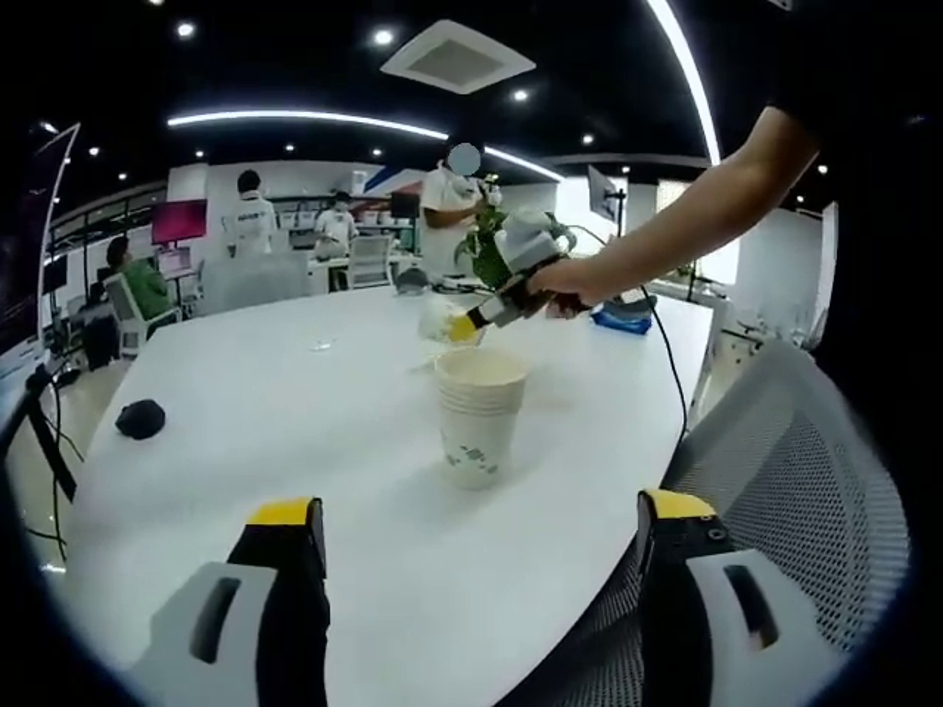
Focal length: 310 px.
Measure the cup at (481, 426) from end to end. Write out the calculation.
True size ≈ 12.3 cm
Endpoints: (481, 348), (481, 488)
Size in pixels = 488 − 348 = 140 px
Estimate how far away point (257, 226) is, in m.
1.742
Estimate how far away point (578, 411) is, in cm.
39.3
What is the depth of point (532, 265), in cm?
36.5
